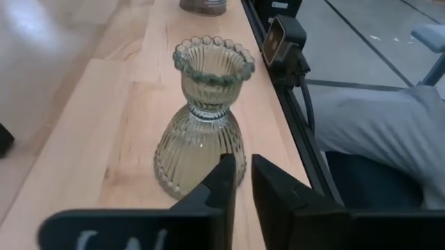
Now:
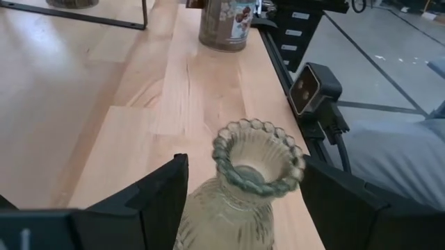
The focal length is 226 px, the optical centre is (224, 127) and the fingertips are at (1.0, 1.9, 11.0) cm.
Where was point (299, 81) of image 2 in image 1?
[270, 34]
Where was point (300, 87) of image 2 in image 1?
[271, 39]
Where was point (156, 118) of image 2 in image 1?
[135, 69]
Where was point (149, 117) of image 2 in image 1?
[128, 68]
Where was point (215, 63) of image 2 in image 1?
[194, 25]
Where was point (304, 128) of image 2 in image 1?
[275, 78]
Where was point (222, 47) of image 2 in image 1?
[201, 11]
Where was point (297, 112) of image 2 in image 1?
[268, 63]
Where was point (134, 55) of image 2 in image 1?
[115, 18]
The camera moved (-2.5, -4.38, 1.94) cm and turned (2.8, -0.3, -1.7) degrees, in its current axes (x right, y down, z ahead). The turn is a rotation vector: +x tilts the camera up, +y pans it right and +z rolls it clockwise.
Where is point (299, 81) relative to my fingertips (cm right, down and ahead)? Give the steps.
In image 1: (270, 34)
Lens distortion: small
With the camera's turn undone = (270, 34) rotated by (-2.8, 0.3, 1.7) degrees = (273, 48)
Shift in y = 48 - 81 = -33 px
Pixels from centre = 48 - 127 = -79 px
Depth = (focal length · move down - pixels from centre · move ahead) / shift = (226 · (-4.38) - (-79) · 1.94) / (-33) = (-989.88 - (-153.26)) / (-33) = -836.62 / (-33) = 25.4 cm
Right of the camera = (x - centre x) · depth / focal length = (299 - 224) · 25.4 / 226 = 8.4 cm
Down from the camera = (y - centre y) · depth / focal length = (81 - 127) · 25.4 / 226 = -5.2 cm
From the fingertips = (right, down, depth) - fingertips = (8.4, -5.2, 25.4) - (1.0, 1.9, 11.0) = (7.4, -7.1, 14.4) cm
Between the fingers? no
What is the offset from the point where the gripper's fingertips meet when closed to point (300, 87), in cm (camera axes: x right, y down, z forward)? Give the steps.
In image 1: (271, 39)
Lens distortion: small
With the camera's turn undone = (271, 39) rotated by (-2.8, 0.3, 1.7) degrees = (274, 53)
Shift in y = 53 - 87 = -34 px
Pixels from centre = 53 - 127 = -74 px
Depth = (focal length · move down - pixels from centre · move ahead) / shift = (226 · (-4.38) - (-74) · 1.94) / (-34) = (-989.88 - (-143.56)) / (-34) = -846.32 / (-34) = 24.9 cm
Right of the camera = (x - centre x) · depth / focal length = (300 - 224) · 24.9 / 226 = 8.4 cm
Down from the camera = (y - centre y) · depth / focal length = (87 - 127) · 24.9 / 226 = -4.4 cm
From the fingertips = (right, down, depth) - fingertips = (8.4, -4.4, 24.9) - (1.0, 1.9, 11.0) = (7.4, -6.3, 13.9) cm
Between the fingers? no
